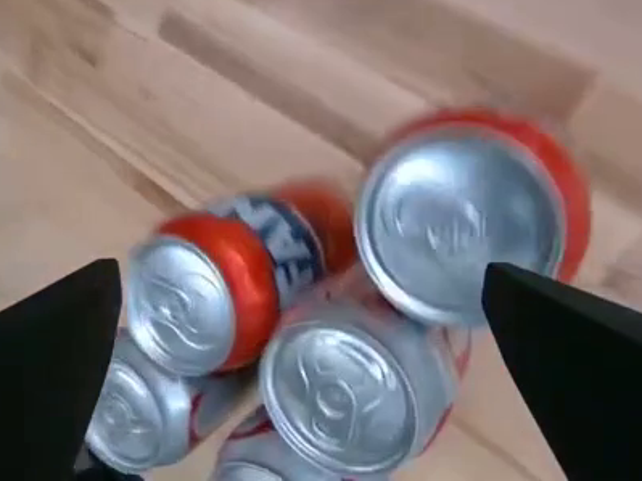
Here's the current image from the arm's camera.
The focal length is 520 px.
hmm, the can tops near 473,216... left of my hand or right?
Right
